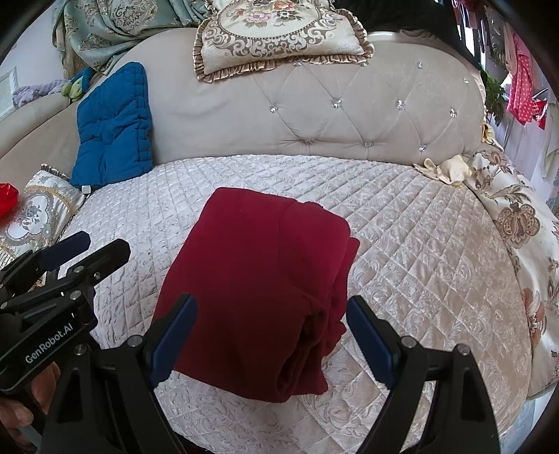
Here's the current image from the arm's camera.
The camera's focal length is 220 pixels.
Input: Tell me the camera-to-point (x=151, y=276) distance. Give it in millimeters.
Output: 294
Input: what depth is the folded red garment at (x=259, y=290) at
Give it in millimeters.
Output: 184
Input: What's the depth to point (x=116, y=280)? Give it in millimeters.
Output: 297
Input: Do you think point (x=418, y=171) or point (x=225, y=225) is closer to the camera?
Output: point (x=225, y=225)
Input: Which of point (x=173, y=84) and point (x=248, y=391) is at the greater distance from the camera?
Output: point (x=173, y=84)
